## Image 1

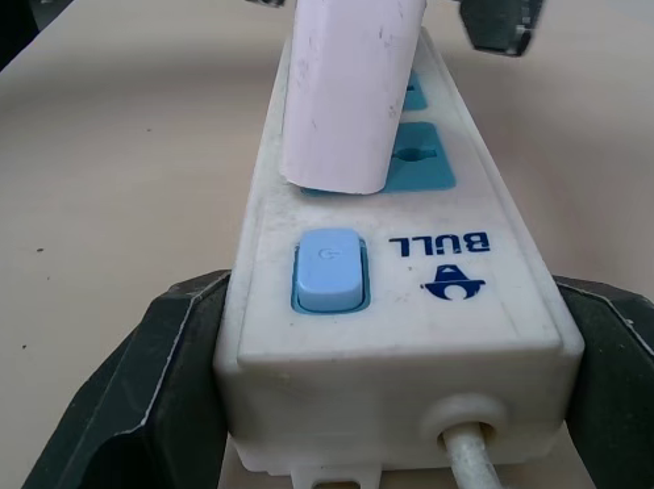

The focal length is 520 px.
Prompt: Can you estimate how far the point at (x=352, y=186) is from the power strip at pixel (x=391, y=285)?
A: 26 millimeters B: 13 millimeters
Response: A: 26 millimeters

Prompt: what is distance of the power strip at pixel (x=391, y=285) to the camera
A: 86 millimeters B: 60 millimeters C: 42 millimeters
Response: A: 86 millimeters

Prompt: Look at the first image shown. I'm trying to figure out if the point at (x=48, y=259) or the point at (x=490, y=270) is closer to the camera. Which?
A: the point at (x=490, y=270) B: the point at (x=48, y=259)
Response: A: the point at (x=490, y=270)

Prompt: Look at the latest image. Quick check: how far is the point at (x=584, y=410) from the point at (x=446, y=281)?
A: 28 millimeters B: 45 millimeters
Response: A: 28 millimeters

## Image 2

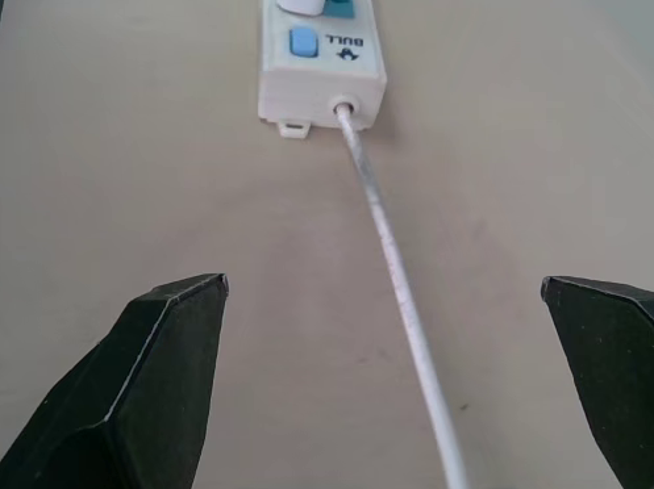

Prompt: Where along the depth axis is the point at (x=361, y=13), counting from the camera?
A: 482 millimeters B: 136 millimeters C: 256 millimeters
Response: C: 256 millimeters

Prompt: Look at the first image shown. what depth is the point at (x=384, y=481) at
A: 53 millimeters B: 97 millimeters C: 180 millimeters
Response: B: 97 millimeters

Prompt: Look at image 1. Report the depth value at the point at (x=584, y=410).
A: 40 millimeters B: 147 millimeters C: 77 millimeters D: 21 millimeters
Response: C: 77 millimeters

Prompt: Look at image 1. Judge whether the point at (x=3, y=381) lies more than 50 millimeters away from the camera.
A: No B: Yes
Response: B: Yes

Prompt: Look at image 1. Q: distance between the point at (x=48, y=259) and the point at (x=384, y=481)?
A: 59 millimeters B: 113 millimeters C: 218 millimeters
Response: B: 113 millimeters

